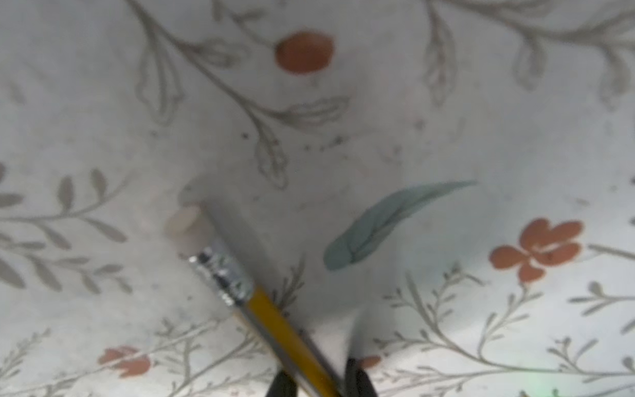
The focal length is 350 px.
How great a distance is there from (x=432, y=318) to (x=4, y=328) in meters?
0.095

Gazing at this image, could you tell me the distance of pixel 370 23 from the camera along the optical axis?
46 millimetres

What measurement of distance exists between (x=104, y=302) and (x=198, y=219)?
0.098 feet

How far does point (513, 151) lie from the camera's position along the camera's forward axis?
6.0 cm

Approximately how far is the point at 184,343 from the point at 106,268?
0.085 feet

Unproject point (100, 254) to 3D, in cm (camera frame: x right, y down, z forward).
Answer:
(-4.0, 1.0, 6.5)

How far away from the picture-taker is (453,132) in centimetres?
5.7

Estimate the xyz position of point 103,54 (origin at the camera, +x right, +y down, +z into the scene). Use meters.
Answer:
(-0.028, -0.018, 0.046)

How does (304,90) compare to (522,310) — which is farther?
(522,310)

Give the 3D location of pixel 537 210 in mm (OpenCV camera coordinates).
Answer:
(44, 2, 68)

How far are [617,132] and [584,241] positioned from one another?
0.025m

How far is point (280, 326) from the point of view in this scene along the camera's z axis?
79 mm

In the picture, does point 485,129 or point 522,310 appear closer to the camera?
point 485,129

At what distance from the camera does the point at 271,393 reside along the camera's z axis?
8.2 centimetres

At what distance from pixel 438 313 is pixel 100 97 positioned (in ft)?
0.263

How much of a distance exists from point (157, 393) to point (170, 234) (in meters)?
0.055

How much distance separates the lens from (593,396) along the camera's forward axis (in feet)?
0.389

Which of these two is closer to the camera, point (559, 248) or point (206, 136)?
point (206, 136)

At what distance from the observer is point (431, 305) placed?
82mm

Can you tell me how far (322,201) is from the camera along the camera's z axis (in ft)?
0.205

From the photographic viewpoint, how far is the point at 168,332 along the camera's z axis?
80 millimetres
